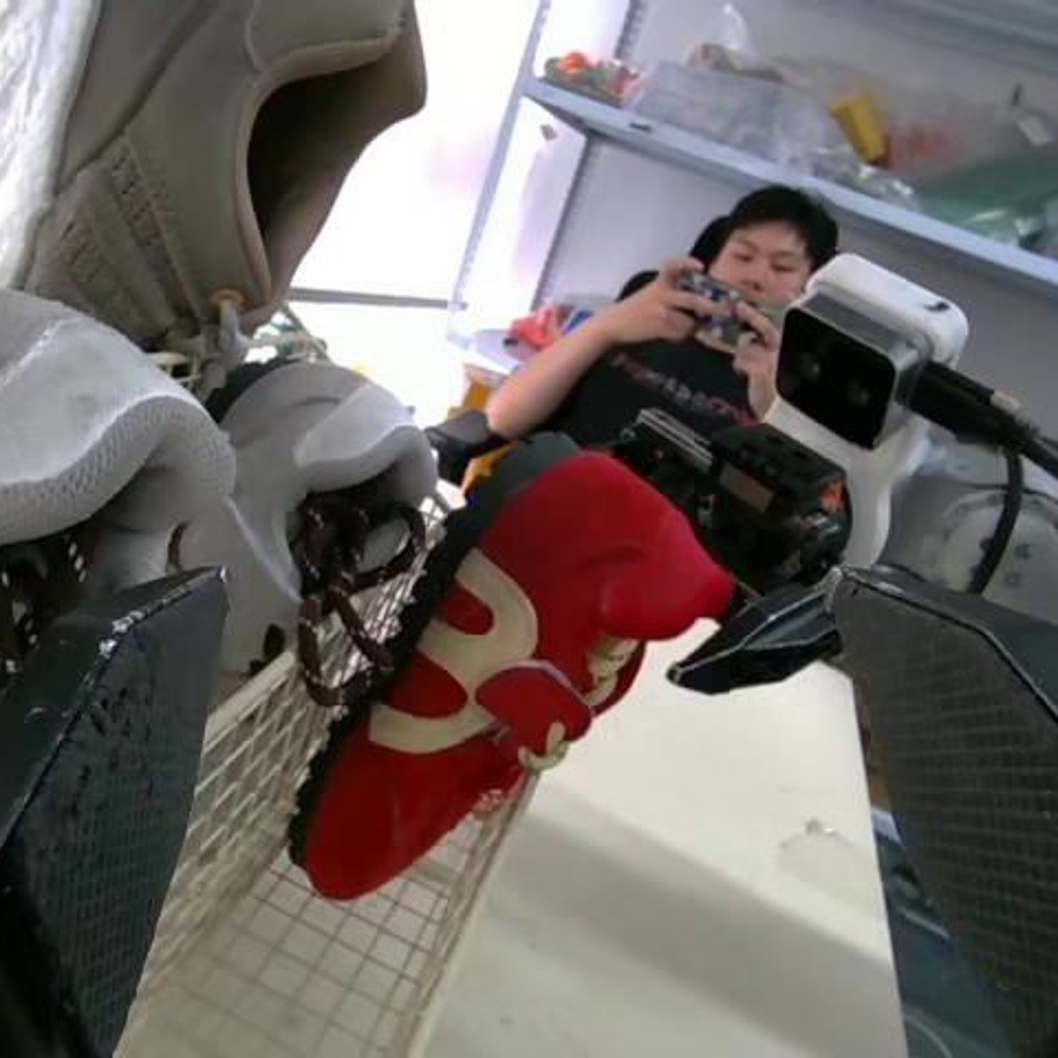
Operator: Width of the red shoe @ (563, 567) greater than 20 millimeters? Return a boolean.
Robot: True
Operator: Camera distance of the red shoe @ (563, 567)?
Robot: 22.5 centimeters.
